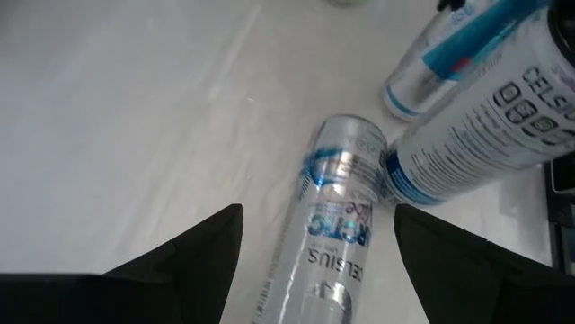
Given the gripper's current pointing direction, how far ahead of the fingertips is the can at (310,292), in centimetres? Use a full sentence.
Looking down the gripper's axis, the fingertips are behind the can at (310,292) by 2.1 centimetres.
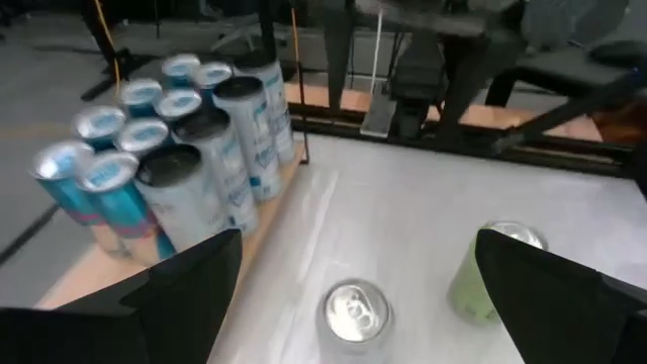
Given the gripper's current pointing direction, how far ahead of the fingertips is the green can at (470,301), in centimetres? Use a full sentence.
Looking down the gripper's axis, the fingertips are behind the green can at (470,301) by 18.2 centimetres.
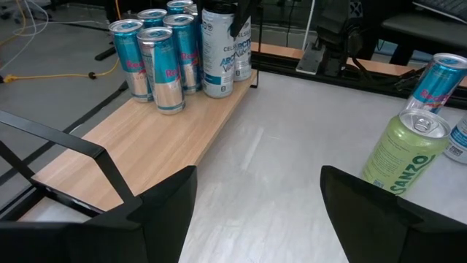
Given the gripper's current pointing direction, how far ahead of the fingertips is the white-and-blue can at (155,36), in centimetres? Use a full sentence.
Looking down the gripper's axis, the fingertips are behind the white-and-blue can at (155,36) by 27.0 centimetres.
